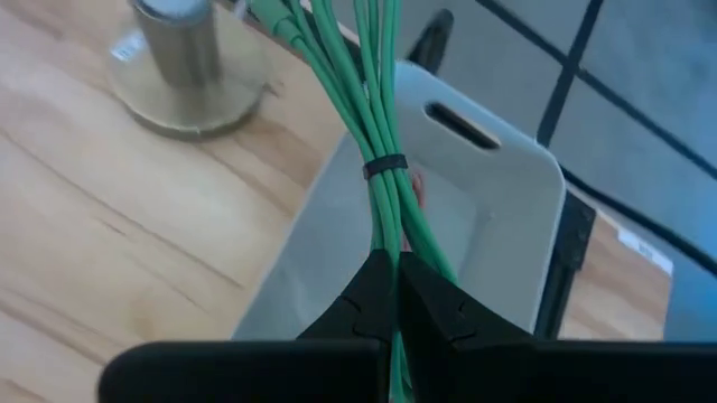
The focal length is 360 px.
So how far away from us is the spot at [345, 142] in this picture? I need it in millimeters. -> ~238 mm
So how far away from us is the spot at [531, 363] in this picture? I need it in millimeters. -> ~37 mm
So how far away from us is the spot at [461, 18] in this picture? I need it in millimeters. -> ~1564 mm
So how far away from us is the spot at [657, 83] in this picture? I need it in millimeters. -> ~1882 mm
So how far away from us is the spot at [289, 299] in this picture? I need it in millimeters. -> ~233 mm
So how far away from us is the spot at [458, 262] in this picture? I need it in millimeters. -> ~277 mm
